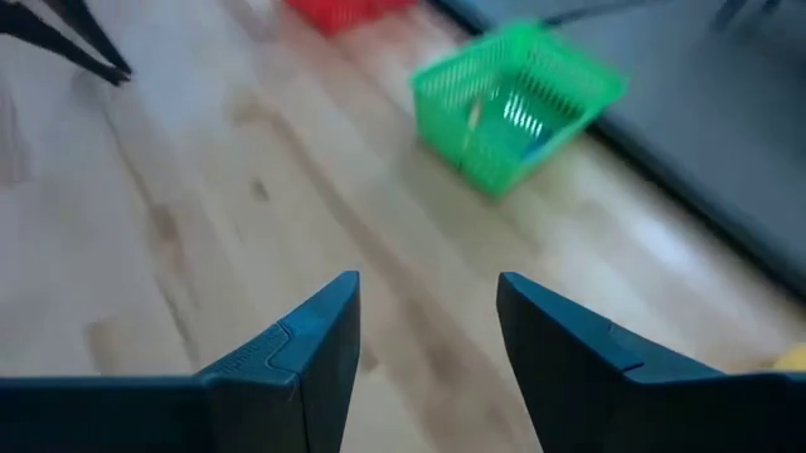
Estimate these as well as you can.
(1) aligned with the green bin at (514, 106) within 5 cm? Answer in JSON.
Solution: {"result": false}
